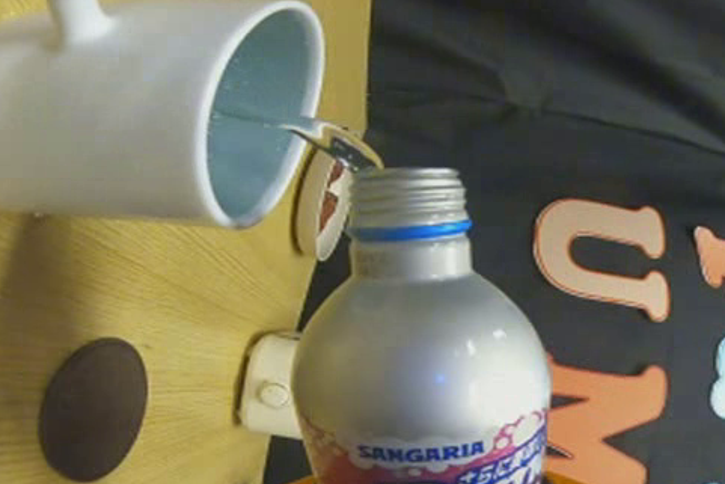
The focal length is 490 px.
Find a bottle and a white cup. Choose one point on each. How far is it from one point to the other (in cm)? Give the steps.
Bottle: at (418, 352), depth ~ 9.7 cm
White cup: at (89, 103), depth ~ 7.5 cm
Gap in the image plane ~ 8.8 cm
Depth gap = 9.7 - 7.5 = 2.2 cm
Straight-line distance = sqrt(gap in the image plane**2 + depth gap**2) = sqrt(8.8**2 + 2.2**2) = 9.1 cm
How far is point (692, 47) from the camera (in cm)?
67.0
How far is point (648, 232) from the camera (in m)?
0.933
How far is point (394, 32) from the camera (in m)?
0.735
